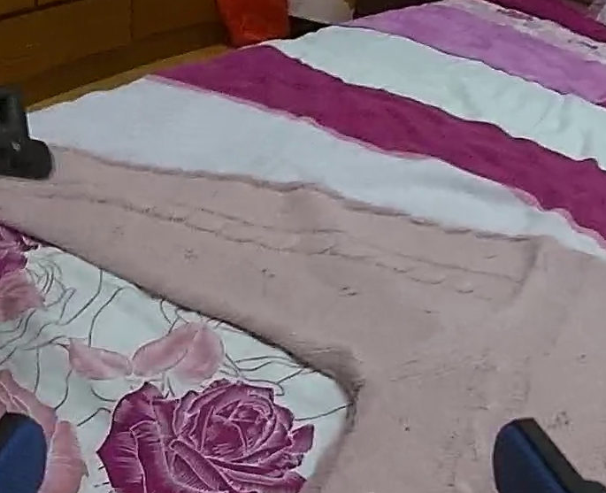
Operator: Is the distance from the camera to pixel column 267, row 181 smaller than the distance from the camera to pixel column 300, row 0? (Y/N)
Robot: Y
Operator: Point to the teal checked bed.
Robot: No teal checked bed in view, so I can't say.
Operator: What distance is the bed at pixel column 467, row 76 from the camera at? Reply in plain English.
Robot: Close to 30.0 in.
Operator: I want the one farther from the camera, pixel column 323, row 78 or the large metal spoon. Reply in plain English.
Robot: The camera can't see the large metal spoon from here.
